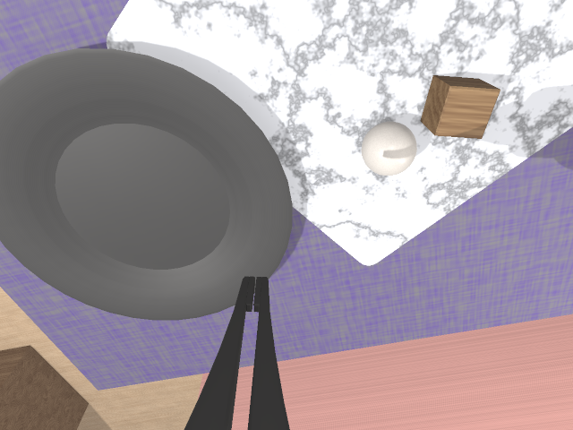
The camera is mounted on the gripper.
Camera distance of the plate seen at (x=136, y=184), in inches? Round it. Estimated at 11 in.
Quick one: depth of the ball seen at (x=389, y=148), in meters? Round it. Somewhere near 0.23 m.
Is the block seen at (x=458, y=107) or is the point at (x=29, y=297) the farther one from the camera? The point at (x=29, y=297) is further.
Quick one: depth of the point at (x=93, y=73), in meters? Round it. Approximately 0.22 m.
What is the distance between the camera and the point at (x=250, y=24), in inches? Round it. Somewhere near 9 in.
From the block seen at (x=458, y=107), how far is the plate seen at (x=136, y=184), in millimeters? Approximately 231 mm.
